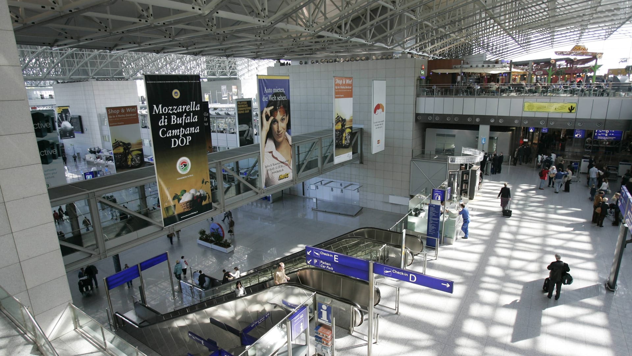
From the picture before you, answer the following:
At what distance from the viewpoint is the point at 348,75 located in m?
22.1

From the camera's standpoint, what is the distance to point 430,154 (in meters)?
21.1

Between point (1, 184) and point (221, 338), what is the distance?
234 inches

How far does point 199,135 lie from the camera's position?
9.49m

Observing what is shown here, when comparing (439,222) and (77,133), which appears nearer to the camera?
(439,222)

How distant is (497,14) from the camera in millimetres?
22969

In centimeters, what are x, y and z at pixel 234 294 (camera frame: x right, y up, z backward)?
(-236, -335, -1022)

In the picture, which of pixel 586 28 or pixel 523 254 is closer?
pixel 523 254

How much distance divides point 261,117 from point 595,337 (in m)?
10.4

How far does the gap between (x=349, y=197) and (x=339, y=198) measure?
2.58 ft

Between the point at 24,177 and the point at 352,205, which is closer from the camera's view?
the point at 24,177

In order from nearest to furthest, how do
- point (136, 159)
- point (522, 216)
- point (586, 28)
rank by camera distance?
point (522, 216) → point (136, 159) → point (586, 28)

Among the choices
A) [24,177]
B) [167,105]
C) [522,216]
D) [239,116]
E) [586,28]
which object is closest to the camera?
[24,177]

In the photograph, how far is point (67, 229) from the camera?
9.58 m

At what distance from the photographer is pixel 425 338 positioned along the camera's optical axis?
25.9 ft

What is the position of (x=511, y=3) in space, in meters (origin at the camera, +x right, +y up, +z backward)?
(11.40, 10.17, -20.70)

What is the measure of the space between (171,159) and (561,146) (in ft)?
92.5

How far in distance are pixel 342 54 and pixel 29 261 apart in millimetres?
21318

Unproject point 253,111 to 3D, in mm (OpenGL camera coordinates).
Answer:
(-5572, 5927, -31875)

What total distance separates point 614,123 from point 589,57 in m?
19.3

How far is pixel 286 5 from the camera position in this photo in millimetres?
14945

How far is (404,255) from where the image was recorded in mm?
10820

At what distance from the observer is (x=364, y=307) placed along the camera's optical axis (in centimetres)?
844
